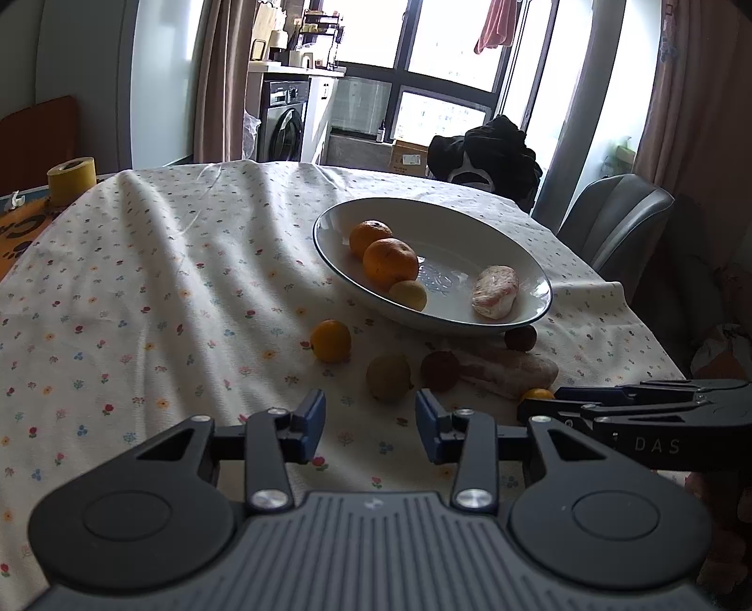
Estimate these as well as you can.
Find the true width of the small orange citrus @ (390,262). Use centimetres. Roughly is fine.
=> 4 centimeters
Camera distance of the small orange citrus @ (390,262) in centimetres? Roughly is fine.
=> 26 centimeters
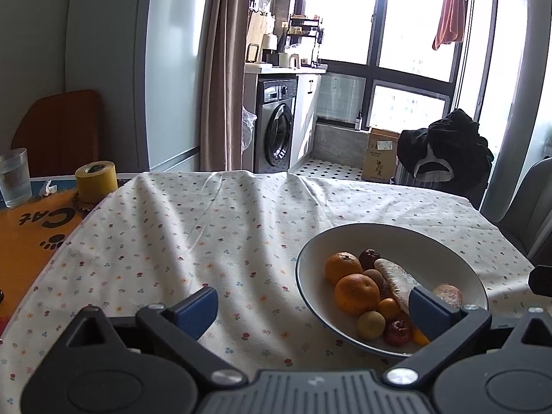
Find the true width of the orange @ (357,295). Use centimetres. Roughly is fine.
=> 4 centimeters
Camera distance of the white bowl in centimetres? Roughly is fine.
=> 36 centimeters
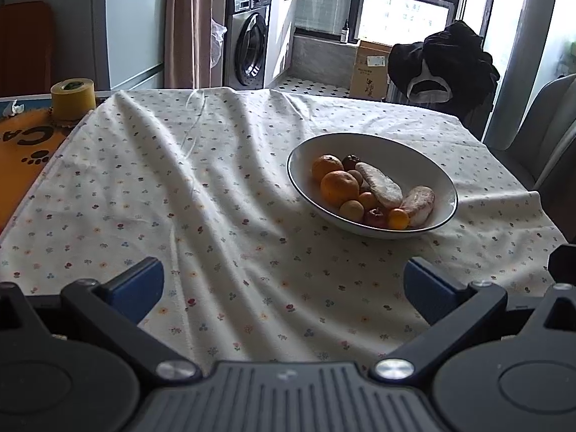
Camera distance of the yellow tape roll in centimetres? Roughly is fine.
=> 54 centimeters
